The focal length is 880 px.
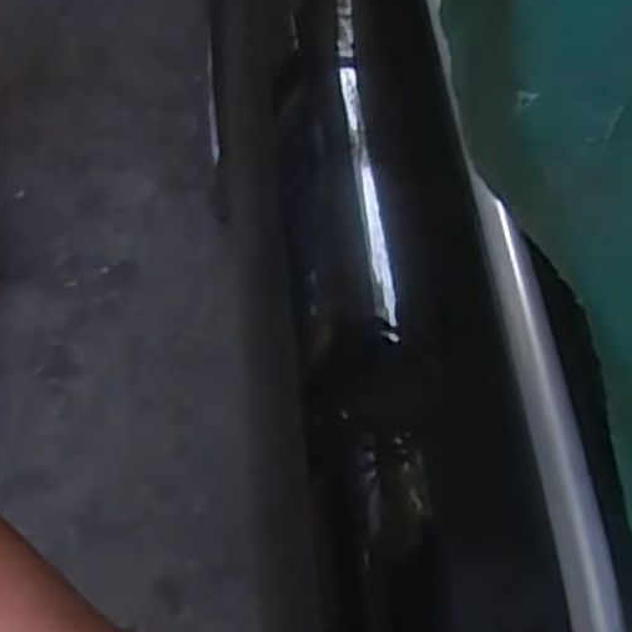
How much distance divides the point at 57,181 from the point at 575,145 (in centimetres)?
147.8

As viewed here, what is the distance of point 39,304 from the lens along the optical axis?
1557mm

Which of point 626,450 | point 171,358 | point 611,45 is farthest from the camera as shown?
point 171,358

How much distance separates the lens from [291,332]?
1.532 m

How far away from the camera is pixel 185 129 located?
1689mm

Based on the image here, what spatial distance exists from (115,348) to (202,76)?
2.142 ft

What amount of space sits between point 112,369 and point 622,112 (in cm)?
129.3

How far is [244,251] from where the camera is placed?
1.539 metres

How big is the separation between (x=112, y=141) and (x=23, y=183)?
0.669ft

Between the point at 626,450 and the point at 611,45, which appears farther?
the point at 626,450

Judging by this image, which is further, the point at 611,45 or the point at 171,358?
the point at 171,358

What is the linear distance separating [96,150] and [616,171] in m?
1.551

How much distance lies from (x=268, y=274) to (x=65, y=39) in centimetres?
78.2

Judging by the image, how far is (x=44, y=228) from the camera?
1.628m

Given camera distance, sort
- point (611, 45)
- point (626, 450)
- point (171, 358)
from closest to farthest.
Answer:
1. point (611, 45)
2. point (626, 450)
3. point (171, 358)

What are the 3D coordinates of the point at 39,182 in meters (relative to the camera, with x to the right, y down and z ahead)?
(-0.546, -0.263, 1.652)

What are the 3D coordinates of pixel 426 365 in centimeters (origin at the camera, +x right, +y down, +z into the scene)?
(20.1, 8.4, 173.7)

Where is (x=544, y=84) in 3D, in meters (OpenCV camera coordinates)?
(0.085, -0.089, 0.336)

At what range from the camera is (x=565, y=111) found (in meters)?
0.328

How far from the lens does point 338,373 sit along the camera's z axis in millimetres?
1768

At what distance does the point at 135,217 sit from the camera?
5.282 feet

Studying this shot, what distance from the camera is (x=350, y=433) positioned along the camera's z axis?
5.670 ft
